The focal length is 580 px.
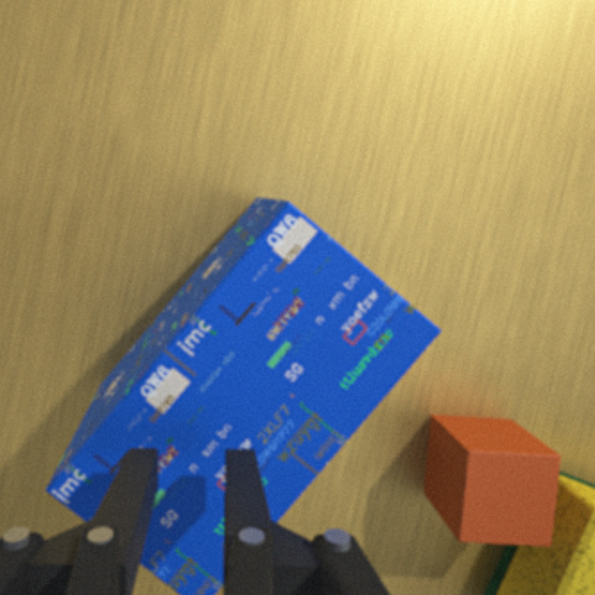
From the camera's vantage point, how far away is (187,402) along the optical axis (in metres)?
0.156

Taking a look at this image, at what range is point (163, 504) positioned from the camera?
0.161 metres

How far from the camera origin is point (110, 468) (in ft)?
0.513

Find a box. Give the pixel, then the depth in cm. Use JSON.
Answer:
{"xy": [244, 384], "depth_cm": 15.8}

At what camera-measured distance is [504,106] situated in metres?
0.246

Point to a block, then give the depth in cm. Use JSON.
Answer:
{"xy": [491, 481], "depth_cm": 23.5}

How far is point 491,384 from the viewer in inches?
10.53
